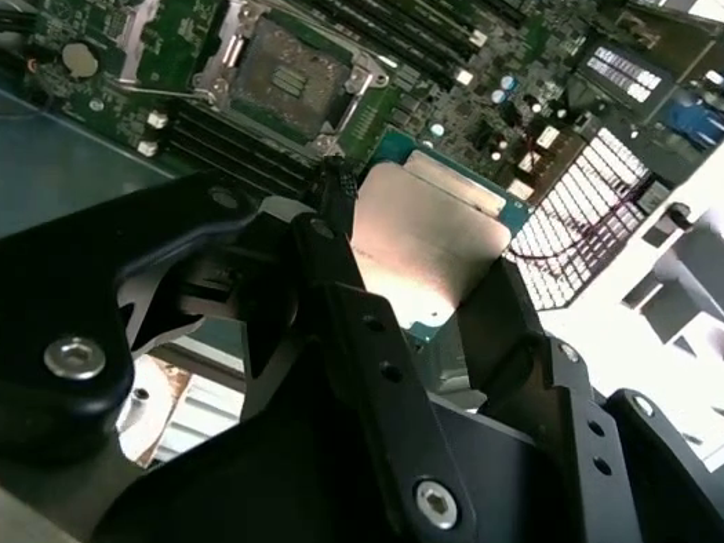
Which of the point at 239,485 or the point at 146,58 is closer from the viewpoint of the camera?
the point at 239,485

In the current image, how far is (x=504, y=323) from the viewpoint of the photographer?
0.139m

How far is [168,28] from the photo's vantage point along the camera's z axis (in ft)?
1.047

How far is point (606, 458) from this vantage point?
0.290ft

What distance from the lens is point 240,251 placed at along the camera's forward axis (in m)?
0.106

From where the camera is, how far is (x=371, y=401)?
74mm

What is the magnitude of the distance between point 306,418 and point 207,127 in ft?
1.001

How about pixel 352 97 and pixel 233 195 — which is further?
pixel 352 97

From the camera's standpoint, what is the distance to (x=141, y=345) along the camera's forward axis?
10.0 cm

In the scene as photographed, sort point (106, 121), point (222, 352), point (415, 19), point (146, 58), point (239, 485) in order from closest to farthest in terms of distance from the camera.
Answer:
point (239, 485)
point (222, 352)
point (415, 19)
point (146, 58)
point (106, 121)

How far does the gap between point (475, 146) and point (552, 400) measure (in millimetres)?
265

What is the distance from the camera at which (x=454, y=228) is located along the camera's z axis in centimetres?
14.7

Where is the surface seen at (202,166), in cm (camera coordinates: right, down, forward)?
(-10.5, -6.9, 36.2)

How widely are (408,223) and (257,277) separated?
52 millimetres

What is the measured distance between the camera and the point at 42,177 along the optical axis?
297mm

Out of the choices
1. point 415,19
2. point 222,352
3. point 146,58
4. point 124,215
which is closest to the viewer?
point 124,215

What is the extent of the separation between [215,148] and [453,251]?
24.6cm

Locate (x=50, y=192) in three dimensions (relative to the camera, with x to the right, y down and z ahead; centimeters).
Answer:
(-16.4, -4.2, 29.0)

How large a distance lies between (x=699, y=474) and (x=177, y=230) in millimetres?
104

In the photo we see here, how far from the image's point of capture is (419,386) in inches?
3.22

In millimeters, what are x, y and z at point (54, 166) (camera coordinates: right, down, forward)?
(-173, -59, 310)

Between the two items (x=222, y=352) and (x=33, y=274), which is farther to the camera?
(x=222, y=352)

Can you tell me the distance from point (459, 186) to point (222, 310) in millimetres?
69
